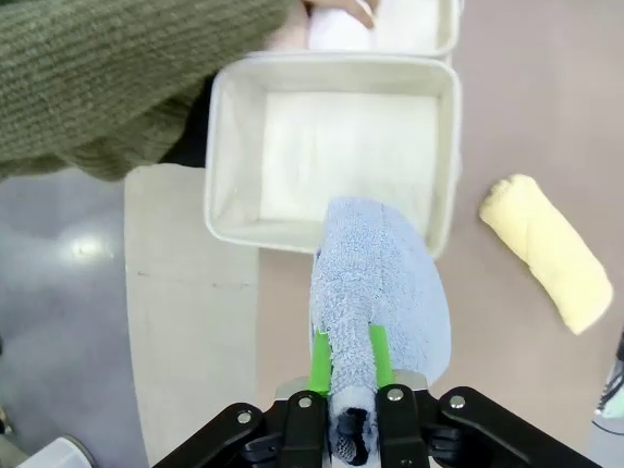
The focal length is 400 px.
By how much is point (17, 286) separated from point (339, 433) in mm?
2814

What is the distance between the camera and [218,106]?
455 mm

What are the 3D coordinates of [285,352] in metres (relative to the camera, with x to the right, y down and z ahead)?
(-0.042, 0.191, 0.618)

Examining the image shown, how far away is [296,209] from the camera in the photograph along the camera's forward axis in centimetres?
57.4

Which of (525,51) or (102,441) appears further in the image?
(102,441)

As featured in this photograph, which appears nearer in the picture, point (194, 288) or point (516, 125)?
point (516, 125)

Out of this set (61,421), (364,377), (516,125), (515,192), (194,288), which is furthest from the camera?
(61,421)

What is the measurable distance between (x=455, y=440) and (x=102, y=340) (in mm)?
2217

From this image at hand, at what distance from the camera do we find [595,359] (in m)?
0.486

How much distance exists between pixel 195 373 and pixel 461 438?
1.841 m

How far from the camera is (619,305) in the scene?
1.532 feet

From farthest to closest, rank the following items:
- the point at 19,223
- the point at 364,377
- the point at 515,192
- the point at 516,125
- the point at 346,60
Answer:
the point at 19,223
the point at 516,125
the point at 515,192
the point at 346,60
the point at 364,377

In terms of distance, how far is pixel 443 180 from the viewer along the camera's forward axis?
43.8 cm

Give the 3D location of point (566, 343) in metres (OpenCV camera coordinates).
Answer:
(0.389, 0.164, 0.497)

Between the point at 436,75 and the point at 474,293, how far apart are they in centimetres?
30.5

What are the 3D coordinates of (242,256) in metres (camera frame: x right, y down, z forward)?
(-0.281, 0.090, 1.575)

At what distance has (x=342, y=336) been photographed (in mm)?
140

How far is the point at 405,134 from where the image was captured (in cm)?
52.0

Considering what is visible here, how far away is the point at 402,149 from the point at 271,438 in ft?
1.570

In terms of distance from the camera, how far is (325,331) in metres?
0.146

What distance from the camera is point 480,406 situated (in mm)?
97

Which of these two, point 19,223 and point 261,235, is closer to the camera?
point 261,235

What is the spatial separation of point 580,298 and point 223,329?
4.803 feet
